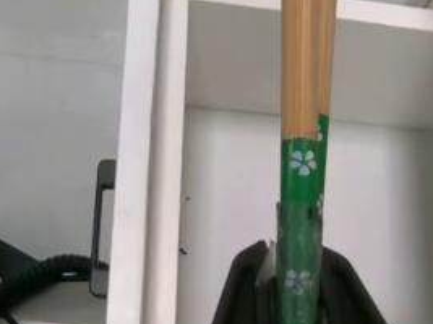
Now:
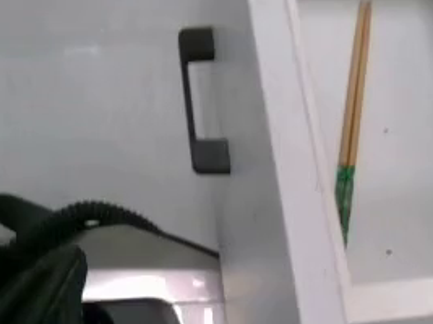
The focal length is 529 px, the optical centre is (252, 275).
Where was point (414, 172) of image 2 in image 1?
hidden
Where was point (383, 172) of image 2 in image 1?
hidden
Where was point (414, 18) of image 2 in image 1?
[379, 146]
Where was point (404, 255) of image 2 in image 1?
out of view
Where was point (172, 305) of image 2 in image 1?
out of view
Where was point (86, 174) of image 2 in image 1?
[78, 201]
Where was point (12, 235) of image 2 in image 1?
out of view
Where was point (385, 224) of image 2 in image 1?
out of view
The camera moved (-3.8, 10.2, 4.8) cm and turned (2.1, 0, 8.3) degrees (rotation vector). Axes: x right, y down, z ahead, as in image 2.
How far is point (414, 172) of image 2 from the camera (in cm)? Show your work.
In image 1: hidden, so can't triangulate
Depth by eye ~ 41.0 cm
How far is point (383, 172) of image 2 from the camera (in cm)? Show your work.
In image 1: hidden, so can't triangulate
Depth by eye ~ 40.7 cm
